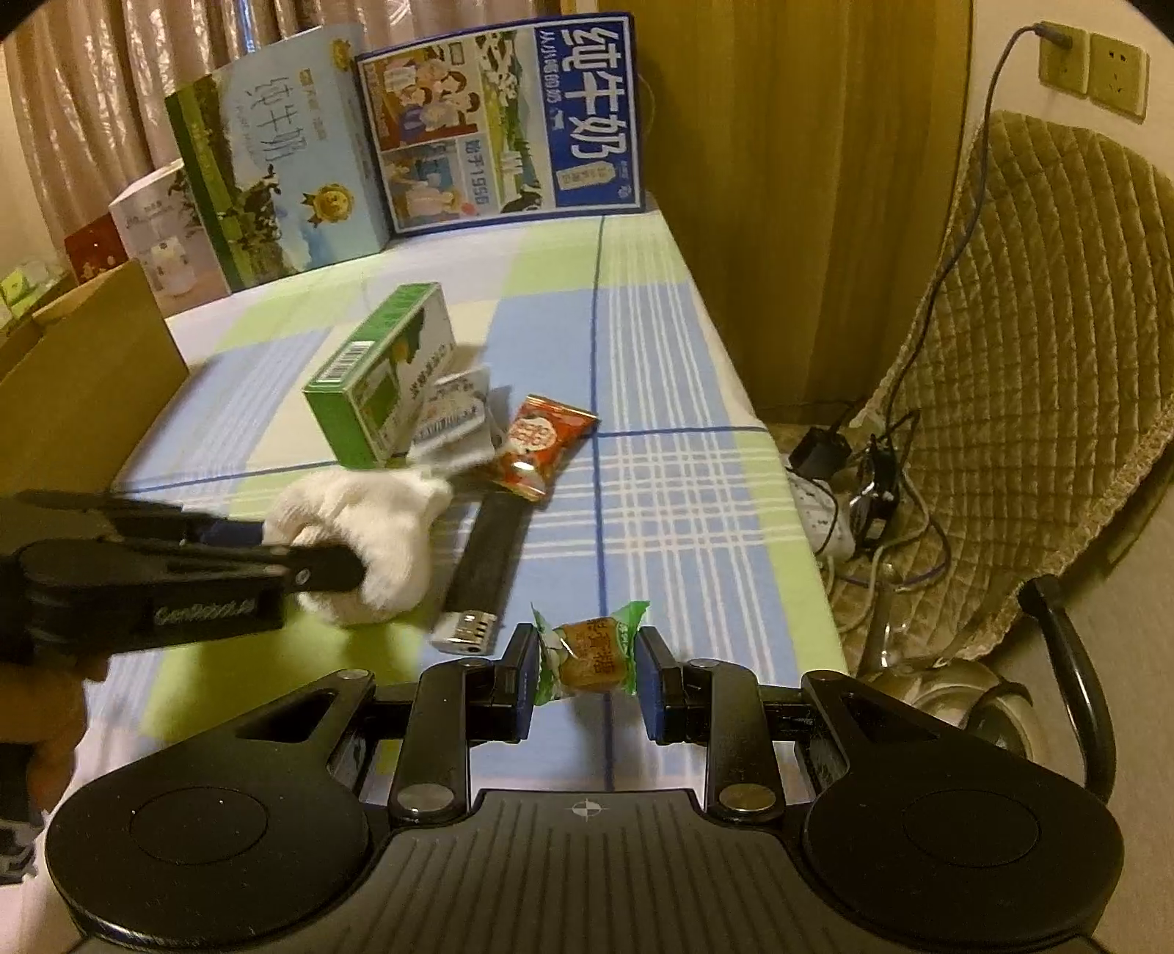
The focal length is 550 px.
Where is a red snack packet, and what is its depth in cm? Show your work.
Location: (544, 428)
Edge pixels: (509, 428), (561, 457)
Apparent size = √((561 - 509)² + (457 - 428)²) = 60 px
Physical size ≈ 3.1 cm
Distance = focal length · physical size / apparent size = 550 · 3.1 / 60 = 28.4 cm
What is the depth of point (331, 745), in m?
0.064
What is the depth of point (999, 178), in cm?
40.7
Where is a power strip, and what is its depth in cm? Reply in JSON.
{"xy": [813, 505], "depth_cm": 59.9}
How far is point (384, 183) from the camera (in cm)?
49.4
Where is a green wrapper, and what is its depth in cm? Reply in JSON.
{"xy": [601, 667], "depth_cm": 13.8}
